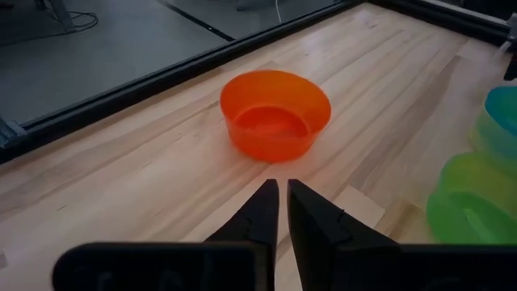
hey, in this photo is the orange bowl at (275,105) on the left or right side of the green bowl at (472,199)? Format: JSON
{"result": "left"}

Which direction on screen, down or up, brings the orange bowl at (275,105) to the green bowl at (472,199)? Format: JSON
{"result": "down"}

